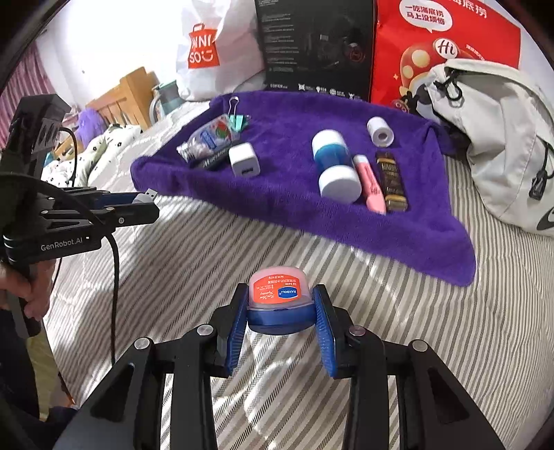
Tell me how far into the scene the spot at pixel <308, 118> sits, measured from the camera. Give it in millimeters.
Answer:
277
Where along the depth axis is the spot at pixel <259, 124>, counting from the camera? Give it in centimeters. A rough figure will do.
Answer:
28
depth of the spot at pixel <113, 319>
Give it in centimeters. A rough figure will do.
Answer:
15
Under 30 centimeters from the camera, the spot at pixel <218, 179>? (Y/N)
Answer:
Y
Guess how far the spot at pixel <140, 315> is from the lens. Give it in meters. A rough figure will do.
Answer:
0.15
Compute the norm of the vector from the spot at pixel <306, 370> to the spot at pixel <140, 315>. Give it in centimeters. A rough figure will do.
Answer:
15
